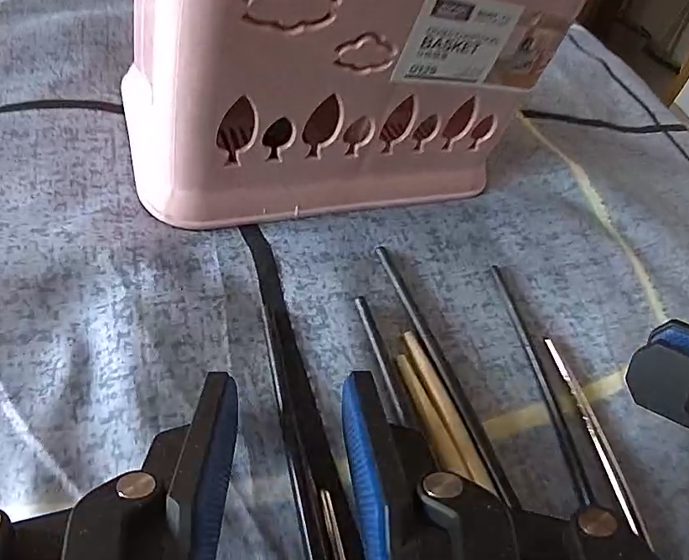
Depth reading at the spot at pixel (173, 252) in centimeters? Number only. 15
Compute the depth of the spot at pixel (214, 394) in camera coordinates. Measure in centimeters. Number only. 11
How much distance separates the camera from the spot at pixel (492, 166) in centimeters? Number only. 23
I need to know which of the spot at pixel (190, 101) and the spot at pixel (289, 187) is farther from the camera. spot at pixel (289, 187)
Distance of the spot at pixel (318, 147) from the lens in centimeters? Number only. 16
